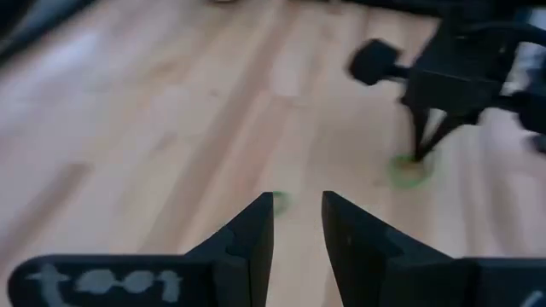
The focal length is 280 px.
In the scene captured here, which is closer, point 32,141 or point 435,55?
point 435,55

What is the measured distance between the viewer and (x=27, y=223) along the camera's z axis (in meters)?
0.268

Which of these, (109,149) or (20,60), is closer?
(109,149)

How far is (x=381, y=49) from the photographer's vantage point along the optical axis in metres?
0.274

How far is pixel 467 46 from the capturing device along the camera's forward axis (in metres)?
0.219

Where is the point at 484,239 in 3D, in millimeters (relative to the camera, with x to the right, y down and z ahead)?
(205, 81, 267)

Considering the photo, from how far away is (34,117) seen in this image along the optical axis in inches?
13.83

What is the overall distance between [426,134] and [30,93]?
20.03 inches

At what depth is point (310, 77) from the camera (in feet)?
1.344

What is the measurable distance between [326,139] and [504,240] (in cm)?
20.5

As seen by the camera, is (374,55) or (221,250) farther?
(374,55)

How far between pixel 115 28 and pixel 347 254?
558mm

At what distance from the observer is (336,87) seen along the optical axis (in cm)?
39.6

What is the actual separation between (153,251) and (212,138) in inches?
5.59

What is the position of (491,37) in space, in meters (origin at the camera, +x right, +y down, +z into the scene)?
(0.172, -0.094, 0.217)

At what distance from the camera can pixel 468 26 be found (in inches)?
8.69

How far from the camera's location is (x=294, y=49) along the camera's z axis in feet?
1.474

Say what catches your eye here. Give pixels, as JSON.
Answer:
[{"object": "band", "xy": [280, 202]}]
